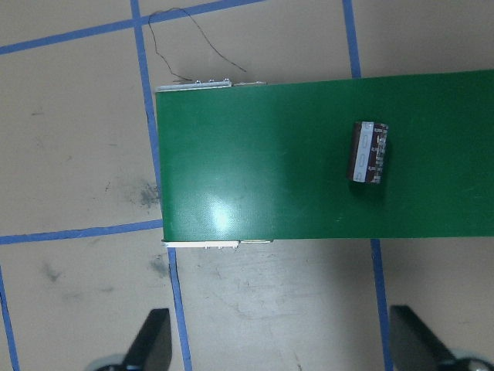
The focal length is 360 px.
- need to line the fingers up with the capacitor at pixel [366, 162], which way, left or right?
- Right, judging by the image.
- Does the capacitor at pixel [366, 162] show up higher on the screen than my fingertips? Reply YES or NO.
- YES.
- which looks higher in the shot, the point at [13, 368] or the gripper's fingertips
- The gripper's fingertips are higher in the shot.
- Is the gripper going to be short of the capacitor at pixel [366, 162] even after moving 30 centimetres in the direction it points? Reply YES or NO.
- NO.
